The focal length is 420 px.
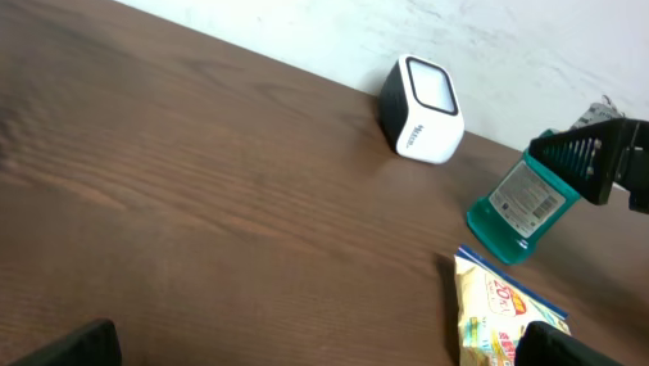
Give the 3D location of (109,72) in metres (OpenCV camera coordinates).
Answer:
(-0.211, -0.108, 0.406)

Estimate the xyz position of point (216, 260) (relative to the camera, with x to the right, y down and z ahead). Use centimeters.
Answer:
(-7.7, 5.5, 29.2)

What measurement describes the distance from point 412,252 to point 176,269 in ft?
0.713

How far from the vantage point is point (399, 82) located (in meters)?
0.534

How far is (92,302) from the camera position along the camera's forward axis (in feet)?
0.764

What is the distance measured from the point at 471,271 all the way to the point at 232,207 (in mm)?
204

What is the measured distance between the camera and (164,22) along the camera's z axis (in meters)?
0.538

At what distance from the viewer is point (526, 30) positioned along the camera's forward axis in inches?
23.78

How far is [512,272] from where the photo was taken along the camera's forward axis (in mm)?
438

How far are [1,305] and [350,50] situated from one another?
50.5cm

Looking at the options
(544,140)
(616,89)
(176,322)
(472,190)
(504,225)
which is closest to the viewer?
(176,322)

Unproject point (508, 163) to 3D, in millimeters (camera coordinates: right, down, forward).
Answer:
(293, -30, 671)

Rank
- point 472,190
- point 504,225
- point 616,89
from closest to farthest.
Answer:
point 504,225 < point 472,190 < point 616,89

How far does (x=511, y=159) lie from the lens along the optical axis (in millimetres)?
687

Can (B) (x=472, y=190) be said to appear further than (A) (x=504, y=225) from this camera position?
Yes

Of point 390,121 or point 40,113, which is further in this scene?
point 390,121

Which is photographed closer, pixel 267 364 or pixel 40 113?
pixel 267 364

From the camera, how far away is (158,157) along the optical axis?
346 mm

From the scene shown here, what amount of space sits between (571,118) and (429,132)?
34.4 centimetres

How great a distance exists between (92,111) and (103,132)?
0.097 ft

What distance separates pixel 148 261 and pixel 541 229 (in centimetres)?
35.8

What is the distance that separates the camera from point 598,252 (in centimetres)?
56.6

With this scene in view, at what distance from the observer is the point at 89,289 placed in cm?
23.8
